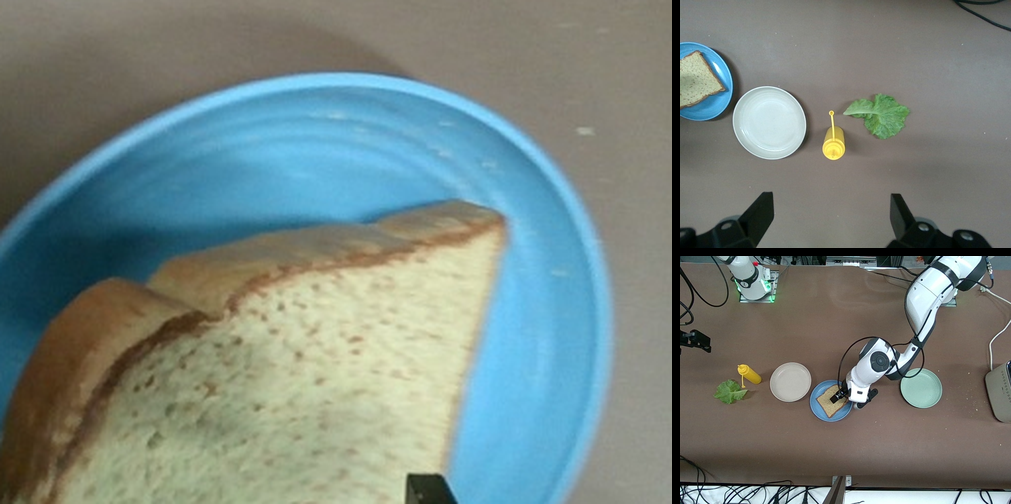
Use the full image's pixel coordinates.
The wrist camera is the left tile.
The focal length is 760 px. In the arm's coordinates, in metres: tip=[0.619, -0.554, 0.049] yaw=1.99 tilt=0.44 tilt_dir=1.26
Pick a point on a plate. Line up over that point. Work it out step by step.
Plate: at (531, 317)
Where the gripper would land: (196, 494)
Error right in the picture ≈ 0.116 m
Error up in the picture ≈ 0.000 m
Picture right, in the arm's axes = (cos(yaw), sin(yaw)) = (cos(1.99), sin(1.99)) = (-0.407, 0.913)
Picture up, in the arm's axes = (-sin(yaw), cos(yaw)) = (-0.913, -0.407)
Move = error right · picture right + error up · picture up = 0.116 · (-0.407, 0.913) + 0.000 · (-0.913, -0.407) = (-0.047, 0.106) m
Goal = tip + move = (0.619, -0.554) + (-0.047, 0.106) = (0.572, -0.448) m
Distance to move = √((-0.047)² + 0.106²) = 0.116 m
Already lined up (within 0.02 m)? 0.116 ≥ 0.02, so no
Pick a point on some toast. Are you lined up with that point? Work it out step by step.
Toast: at (258, 452)
Where the gripper would land: (196, 494)
Error right in the picture ≈ 0.014 m
Error up in the picture ≈ 0.007 m
Picture right, in the arm's axes = (cos(yaw), sin(yaw)) = (cos(1.99), sin(1.99)) = (-0.407, 0.913)
Picture up, in the arm's axes = (-sin(yaw), cos(yaw)) = (-0.913, -0.407)
Move = error right · picture right + error up · picture up = 0.014 · (-0.407, 0.913) + 0.007 · (-0.913, -0.407) = (-0.012, 0.010) m
Goal = tip + move = (0.619, -0.554) + (-0.012, 0.010) = (0.607, -0.544) m
Distance to move = √((-0.012)² + 0.010²) = 0.016 m
Lined up (within 0.02 m)? 0.016 < 0.02, so yes
